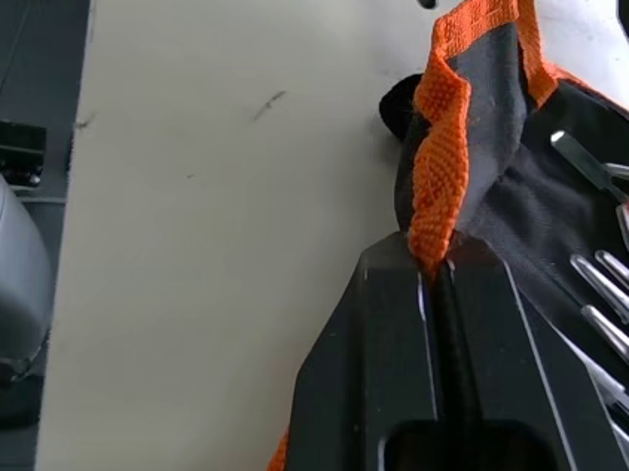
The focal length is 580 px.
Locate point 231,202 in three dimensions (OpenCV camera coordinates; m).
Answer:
(-0.018, -0.007, 0.127)

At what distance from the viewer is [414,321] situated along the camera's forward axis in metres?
0.066

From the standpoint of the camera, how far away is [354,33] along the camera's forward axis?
0.559 feet

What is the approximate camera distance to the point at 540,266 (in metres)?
0.150

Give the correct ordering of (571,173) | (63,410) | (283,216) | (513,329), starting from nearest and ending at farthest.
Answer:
(513,329), (63,410), (283,216), (571,173)

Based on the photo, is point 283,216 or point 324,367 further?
point 283,216

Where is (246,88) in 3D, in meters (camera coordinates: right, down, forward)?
(-0.017, -0.037, 0.147)

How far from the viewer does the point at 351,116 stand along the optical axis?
6.01 inches

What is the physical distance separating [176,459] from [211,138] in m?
0.069

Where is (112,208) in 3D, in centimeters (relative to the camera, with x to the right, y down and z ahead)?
(-3.9, -0.5, 11.8)

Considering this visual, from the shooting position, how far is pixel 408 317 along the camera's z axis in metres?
0.066

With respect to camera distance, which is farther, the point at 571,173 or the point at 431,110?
the point at 571,173

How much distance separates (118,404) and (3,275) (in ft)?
1.015

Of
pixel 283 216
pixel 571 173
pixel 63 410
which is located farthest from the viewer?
pixel 571 173

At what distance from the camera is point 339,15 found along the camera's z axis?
0.172 metres

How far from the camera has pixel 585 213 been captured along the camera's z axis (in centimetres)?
16.7

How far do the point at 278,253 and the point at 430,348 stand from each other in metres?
0.064

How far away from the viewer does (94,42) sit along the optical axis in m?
0.138

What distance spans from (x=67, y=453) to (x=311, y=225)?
0.064 metres

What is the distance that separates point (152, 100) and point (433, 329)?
94mm

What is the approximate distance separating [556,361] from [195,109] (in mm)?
102

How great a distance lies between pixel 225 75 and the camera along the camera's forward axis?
5.78 inches

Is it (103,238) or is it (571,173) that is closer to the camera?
(103,238)
